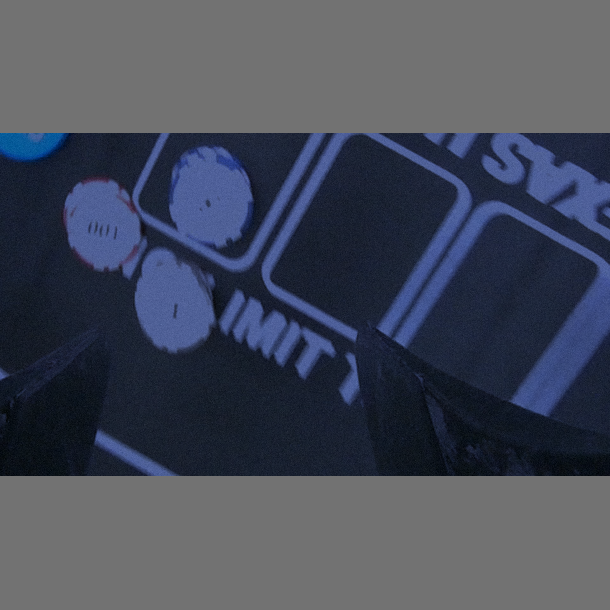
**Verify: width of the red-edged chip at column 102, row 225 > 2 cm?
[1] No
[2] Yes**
2

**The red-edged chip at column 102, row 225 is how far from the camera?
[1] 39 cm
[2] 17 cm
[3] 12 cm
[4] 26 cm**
4

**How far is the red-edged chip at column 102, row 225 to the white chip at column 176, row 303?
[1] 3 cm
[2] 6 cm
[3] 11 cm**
2

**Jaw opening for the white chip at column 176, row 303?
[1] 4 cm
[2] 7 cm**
1

